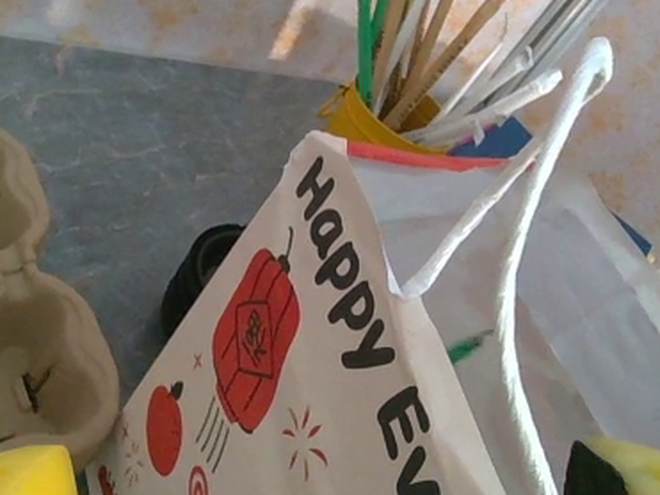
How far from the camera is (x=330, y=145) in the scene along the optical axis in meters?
0.204

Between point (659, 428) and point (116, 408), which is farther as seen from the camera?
point (116, 408)

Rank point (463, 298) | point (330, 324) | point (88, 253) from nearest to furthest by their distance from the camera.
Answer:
point (330, 324)
point (463, 298)
point (88, 253)

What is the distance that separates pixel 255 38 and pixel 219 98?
0.348 feet

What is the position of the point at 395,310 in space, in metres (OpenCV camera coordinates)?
(0.016, 0.016, 0.177)

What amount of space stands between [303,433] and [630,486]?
0.137 m

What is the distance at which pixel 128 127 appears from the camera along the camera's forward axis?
1.836 feet

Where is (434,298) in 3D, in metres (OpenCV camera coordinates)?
(0.046, 0.022, 0.315)

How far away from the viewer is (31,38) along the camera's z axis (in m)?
0.580

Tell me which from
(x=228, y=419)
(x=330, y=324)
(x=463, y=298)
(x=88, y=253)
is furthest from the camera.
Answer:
(x=88, y=253)

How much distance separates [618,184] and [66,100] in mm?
630

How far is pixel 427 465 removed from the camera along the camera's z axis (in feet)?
0.528

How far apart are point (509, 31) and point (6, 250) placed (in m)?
0.712

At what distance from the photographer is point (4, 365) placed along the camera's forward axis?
35.6 cm

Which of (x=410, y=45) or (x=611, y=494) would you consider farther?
(x=410, y=45)

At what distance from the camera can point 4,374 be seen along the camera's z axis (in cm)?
35.2

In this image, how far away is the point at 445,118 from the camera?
1.812 feet

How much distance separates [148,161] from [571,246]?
36.8cm

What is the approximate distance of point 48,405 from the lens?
1.142 ft

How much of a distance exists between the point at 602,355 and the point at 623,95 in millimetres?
656

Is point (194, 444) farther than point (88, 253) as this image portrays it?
No

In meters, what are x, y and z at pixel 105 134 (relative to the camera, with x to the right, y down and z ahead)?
(-0.176, -0.089, 0.541)

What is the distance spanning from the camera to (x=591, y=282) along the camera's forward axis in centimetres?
26.7
